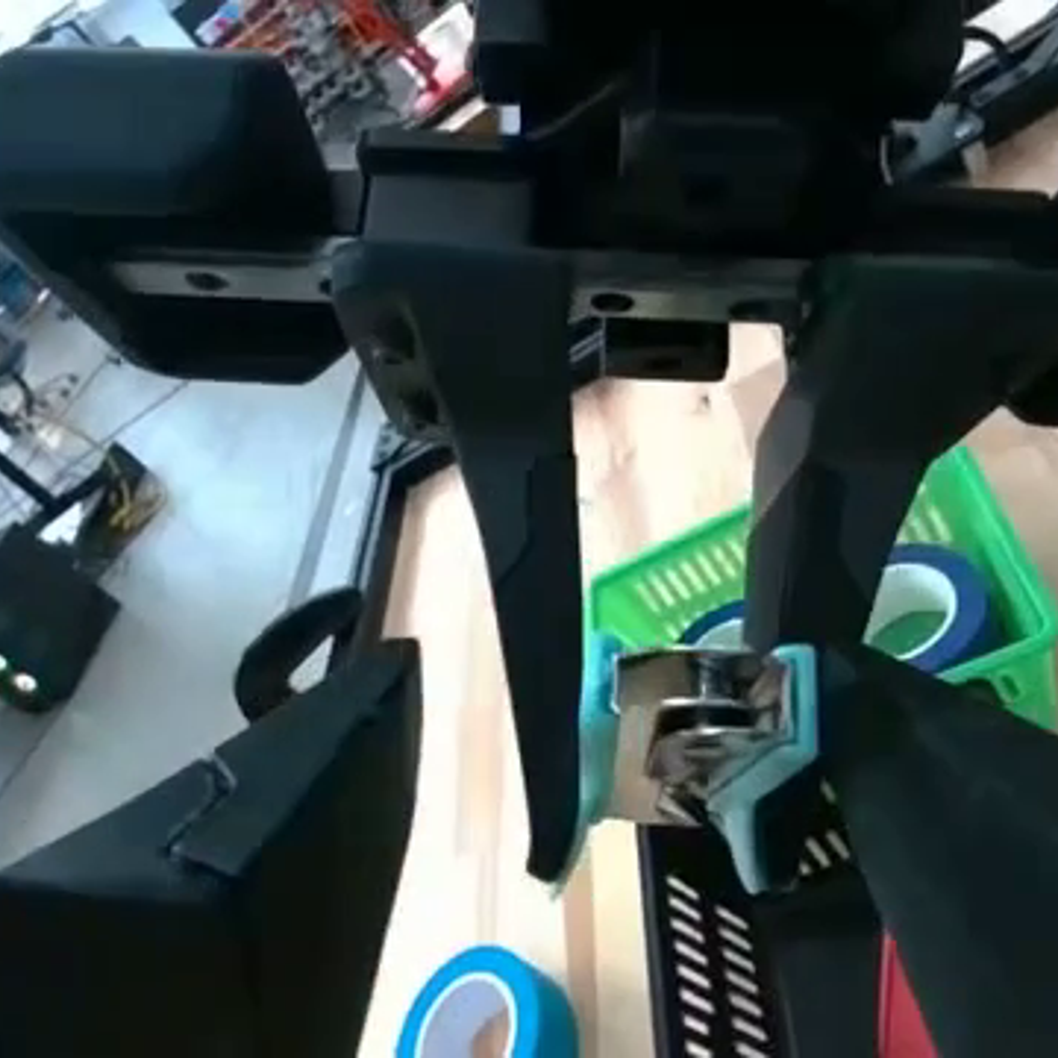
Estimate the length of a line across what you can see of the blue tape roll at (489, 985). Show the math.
True size ≈ 5.6 cm
Edges: (415, 1002), (568, 1002)
Apparent size = 568 - 415 = 153 px
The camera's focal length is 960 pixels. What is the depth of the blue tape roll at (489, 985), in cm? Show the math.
Depth = focal length × true size / apparent size = 960 × 5.6 / 153 = 35.1 cm
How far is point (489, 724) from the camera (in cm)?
46.2
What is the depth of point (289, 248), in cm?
13.3
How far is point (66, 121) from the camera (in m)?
0.11
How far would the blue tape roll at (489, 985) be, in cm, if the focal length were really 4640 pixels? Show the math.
Depth = focal length × true size / apparent size = 4640 × 5.6 / 153 = 169.8 cm
